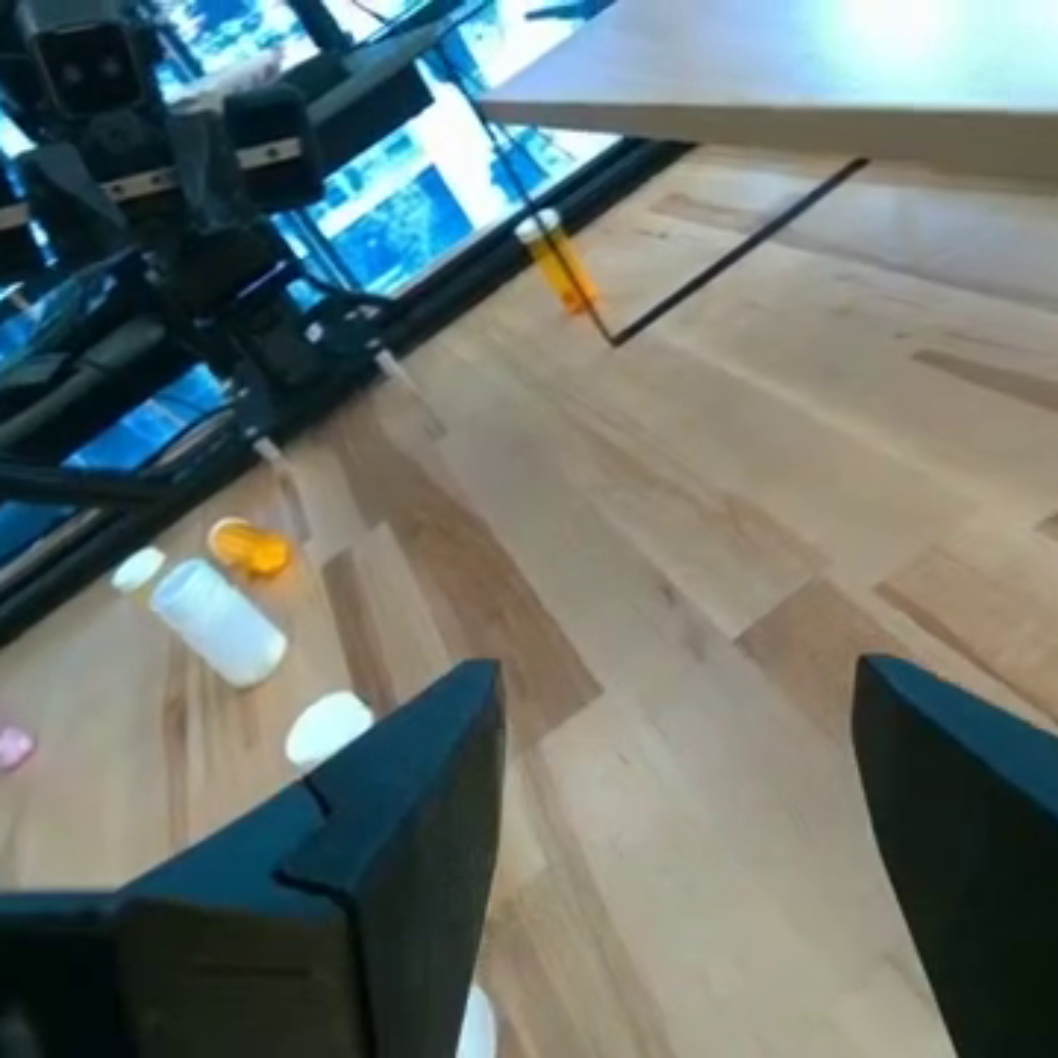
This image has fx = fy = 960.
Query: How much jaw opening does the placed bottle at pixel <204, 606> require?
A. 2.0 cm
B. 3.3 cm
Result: B.
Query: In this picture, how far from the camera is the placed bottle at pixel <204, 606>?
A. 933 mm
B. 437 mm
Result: B.
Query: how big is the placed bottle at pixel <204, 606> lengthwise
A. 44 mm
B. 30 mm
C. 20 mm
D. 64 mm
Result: D.
